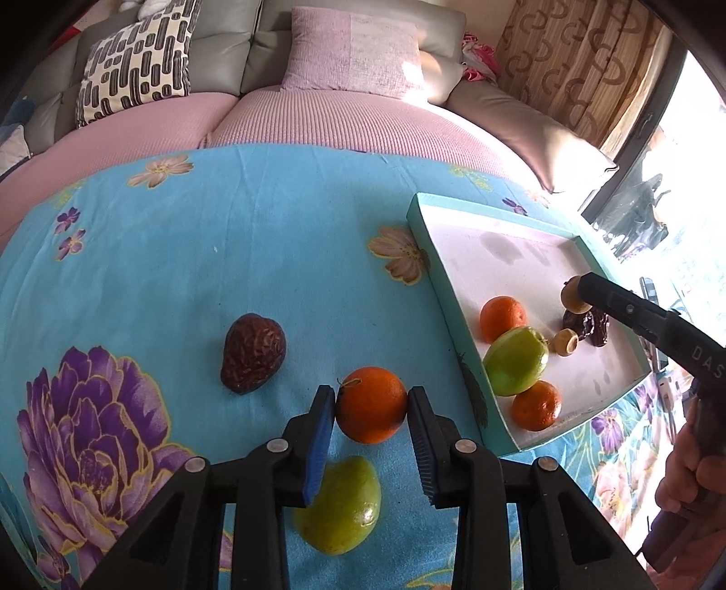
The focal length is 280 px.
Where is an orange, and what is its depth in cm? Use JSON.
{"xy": [371, 404], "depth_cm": 10.8}
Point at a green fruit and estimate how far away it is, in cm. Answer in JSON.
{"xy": [344, 513], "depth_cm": 9.6}
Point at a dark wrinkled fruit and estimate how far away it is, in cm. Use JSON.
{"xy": [255, 347], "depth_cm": 13.4}
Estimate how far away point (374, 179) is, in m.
0.30
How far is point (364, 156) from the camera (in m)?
0.33
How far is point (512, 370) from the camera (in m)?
0.15
